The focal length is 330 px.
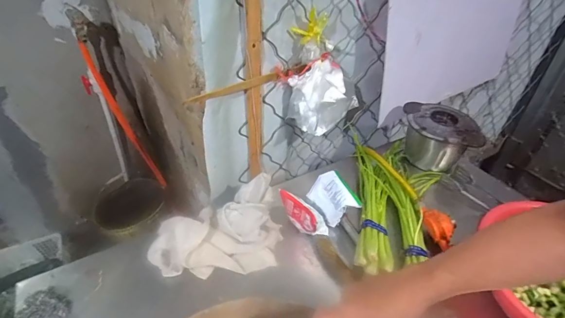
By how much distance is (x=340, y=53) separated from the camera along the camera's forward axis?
100.1cm

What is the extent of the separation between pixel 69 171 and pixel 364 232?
55.19 inches

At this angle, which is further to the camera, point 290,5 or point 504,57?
point 504,57

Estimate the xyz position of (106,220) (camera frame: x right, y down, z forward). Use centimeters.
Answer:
(-78.1, 27.5, 148.6)

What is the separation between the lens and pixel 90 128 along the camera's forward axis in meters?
1.45

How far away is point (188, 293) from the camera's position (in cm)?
68.0

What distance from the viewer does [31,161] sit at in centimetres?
146.9

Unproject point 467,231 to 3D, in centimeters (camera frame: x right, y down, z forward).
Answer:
(47.7, 18.6, 86.1)

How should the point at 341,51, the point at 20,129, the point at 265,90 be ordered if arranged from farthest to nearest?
the point at 20,129 → the point at 341,51 → the point at 265,90

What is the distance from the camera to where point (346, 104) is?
3.121 feet

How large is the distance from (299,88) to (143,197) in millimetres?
938

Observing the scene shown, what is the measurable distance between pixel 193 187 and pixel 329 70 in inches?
24.48

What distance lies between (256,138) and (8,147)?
1.17 metres

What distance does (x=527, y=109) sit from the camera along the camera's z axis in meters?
1.46

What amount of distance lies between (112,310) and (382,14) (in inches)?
36.55

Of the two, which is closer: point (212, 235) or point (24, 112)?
point (212, 235)

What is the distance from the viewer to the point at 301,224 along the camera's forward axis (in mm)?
771

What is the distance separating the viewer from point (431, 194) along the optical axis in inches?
36.07

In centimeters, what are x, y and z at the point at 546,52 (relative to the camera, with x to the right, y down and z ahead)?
(100.4, -40.6, 127.1)

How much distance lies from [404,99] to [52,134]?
1508mm

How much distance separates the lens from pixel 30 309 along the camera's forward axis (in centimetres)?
59.3

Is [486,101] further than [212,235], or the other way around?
[486,101]

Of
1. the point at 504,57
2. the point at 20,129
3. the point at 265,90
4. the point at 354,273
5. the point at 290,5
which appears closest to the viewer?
the point at 354,273
